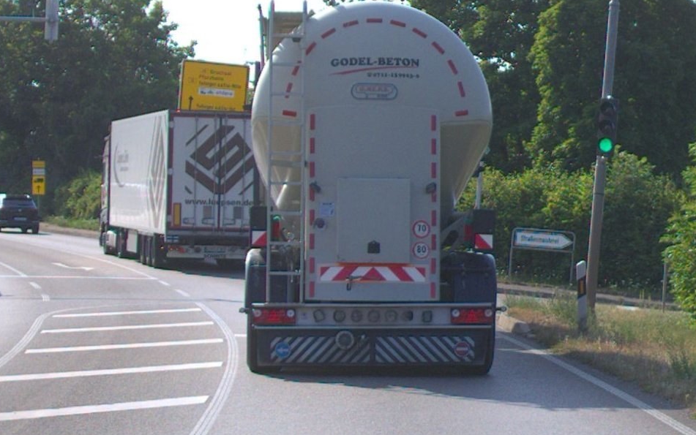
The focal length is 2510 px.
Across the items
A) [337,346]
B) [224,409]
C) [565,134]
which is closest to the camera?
[224,409]

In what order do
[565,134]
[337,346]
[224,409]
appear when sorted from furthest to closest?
[565,134] > [337,346] > [224,409]

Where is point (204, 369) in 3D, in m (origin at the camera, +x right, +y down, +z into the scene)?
(-1.46, 1.54, 25.71)

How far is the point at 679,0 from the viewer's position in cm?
6447

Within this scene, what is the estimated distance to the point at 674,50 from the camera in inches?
2496

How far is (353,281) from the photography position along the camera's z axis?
2469 centimetres

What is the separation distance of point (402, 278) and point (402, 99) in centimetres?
178

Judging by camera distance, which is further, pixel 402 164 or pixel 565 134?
pixel 565 134

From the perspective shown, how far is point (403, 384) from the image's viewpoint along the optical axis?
23859 millimetres

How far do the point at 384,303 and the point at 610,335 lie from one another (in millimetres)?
6334

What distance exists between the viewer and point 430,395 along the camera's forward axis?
22.4m

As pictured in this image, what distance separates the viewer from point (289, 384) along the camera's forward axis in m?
23.6

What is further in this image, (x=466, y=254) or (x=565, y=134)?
(x=565, y=134)

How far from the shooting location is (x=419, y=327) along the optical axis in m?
24.6

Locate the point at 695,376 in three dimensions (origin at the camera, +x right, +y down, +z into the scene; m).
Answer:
(3.41, 1.55, 24.43)

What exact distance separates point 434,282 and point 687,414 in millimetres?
4644

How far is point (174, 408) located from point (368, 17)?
6.07 m

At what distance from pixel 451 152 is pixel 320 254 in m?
2.10

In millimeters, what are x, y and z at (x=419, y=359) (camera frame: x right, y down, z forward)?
(705, 1388, 24631)

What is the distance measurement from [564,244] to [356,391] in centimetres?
3802

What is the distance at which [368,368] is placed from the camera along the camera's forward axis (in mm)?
25763

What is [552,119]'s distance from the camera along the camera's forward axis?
223 ft
